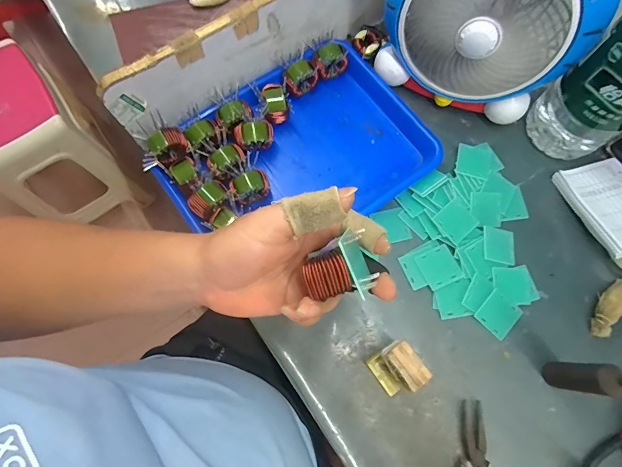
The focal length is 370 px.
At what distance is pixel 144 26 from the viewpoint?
593mm

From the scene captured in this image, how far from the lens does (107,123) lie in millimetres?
1244

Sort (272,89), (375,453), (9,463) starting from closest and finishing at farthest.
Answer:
(9,463) → (375,453) → (272,89)

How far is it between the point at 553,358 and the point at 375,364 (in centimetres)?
21.6

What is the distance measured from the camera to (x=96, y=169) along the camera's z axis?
1.03 m

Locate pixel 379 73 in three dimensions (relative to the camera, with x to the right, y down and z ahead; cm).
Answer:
(9.9, -23.1, 53.2)

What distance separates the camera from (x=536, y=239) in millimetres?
488

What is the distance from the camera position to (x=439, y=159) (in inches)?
19.20

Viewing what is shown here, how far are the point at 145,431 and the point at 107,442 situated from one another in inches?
1.65

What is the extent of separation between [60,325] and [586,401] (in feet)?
1.85

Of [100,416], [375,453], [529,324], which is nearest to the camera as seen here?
[100,416]

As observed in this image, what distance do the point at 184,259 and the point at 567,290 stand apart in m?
0.47

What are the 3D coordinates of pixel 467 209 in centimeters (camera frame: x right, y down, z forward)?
(20.5, -3.1, 48.1)

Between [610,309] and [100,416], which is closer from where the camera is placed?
[100,416]

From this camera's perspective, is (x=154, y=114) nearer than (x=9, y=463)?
No

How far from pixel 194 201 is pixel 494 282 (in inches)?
15.23

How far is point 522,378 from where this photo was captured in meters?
0.44

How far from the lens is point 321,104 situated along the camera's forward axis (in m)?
0.54

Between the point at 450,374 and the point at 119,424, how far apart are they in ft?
1.17

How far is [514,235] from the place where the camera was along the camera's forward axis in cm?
48.7

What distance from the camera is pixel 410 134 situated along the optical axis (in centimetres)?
51.4

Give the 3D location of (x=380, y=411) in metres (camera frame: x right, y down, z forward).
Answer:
(0.079, 0.204, 0.423)

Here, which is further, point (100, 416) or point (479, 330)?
point (479, 330)
